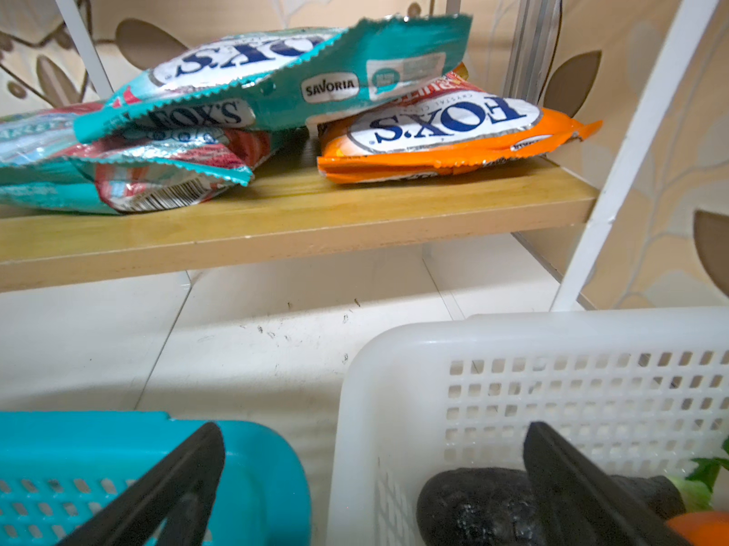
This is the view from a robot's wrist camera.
* **camera proximity the surface at <244, 483> vs the white basket at pixel <590, 340>:** the surface at <244, 483>
* **the surface at <389, 344> camera range:** 14.4 cm
* **3D distance between the white basket at pixel <590, 340> and the surface at <558, 185>:** 7.2 cm
* **the surface at <558, 185> camera distance:** 13.5 cm
* **estimated 3D distance, the surface at <549, 394> to the surface at <515, 420>:** 2.2 cm
* **camera range gap the surface at <134, 398> over the surface at <515, 420>:** 9.0 cm
* **the surface at <498, 322> depth estimate:** 15.0 cm
* **Euclidean the surface at <389, 344>–the surface at <498, 322>:** 5.5 cm
